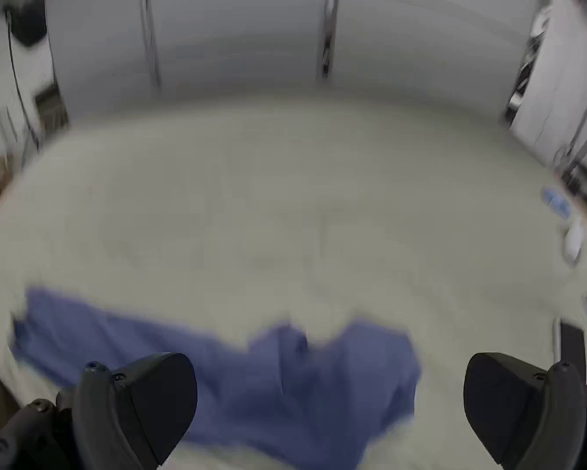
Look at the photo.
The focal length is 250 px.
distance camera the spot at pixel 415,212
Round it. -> about 0.41m
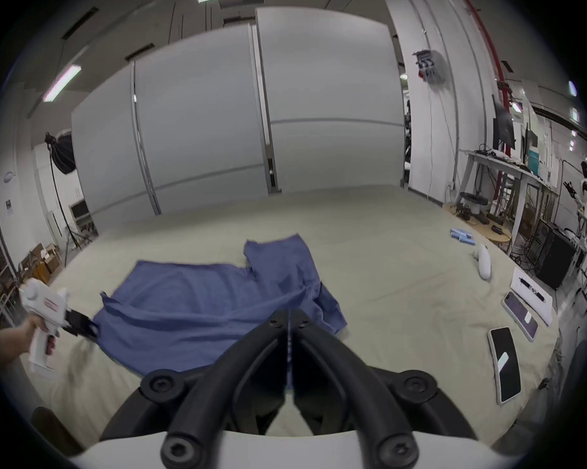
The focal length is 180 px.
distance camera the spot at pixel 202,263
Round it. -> about 0.48m
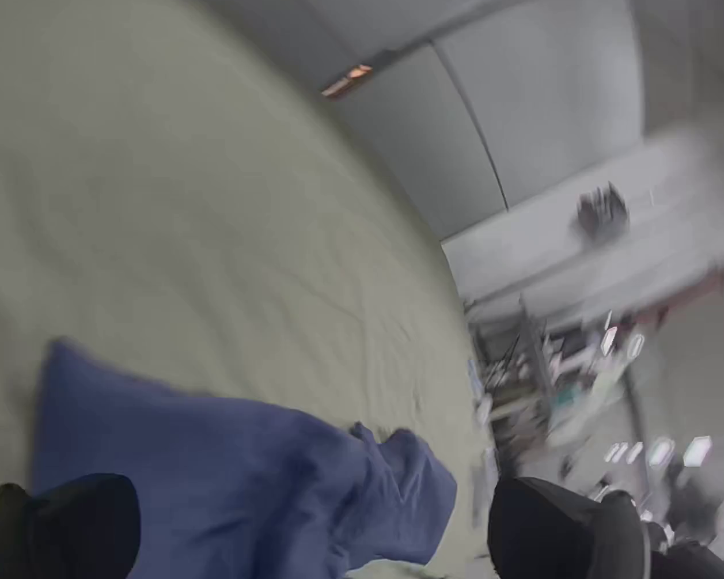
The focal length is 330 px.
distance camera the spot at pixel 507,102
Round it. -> about 1.34m
